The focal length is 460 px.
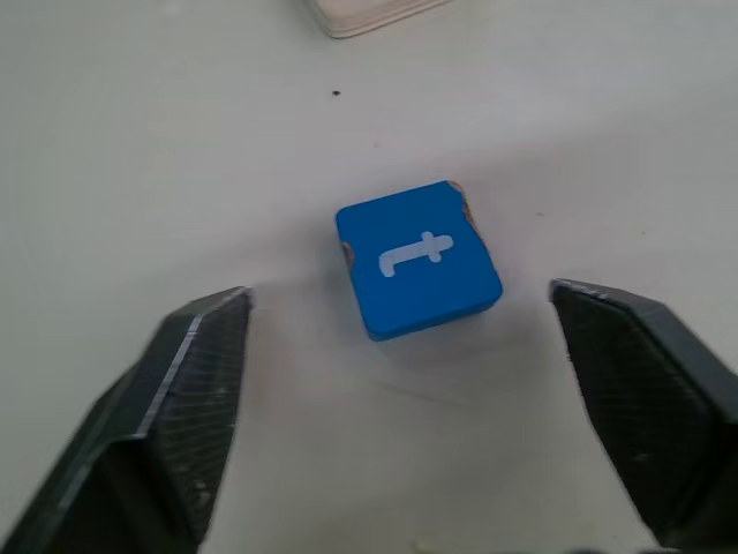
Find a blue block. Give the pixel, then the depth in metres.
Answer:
(420, 257), 0.101 metres

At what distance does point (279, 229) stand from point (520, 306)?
0.206ft

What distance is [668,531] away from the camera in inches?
2.58

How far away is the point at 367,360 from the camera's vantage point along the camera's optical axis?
0.105 metres

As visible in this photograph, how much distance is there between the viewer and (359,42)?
141 millimetres

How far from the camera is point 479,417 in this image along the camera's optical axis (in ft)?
0.314

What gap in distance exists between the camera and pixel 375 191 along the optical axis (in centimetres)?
12.2

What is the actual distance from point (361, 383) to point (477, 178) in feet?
0.204

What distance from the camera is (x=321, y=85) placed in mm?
136

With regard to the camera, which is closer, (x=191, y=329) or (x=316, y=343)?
(x=191, y=329)

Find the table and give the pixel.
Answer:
(138, 151)

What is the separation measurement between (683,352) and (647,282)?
50mm

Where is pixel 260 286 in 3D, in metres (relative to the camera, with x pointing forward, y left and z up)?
(0.112, 0.025, -0.002)

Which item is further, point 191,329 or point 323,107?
point 323,107

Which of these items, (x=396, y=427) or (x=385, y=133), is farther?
(x=385, y=133)

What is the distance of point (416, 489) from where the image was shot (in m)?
0.091

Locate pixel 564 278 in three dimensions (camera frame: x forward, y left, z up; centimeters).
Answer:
(10.9, -4.9, -0.1)

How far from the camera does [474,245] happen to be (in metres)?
0.101

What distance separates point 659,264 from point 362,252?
0.072m
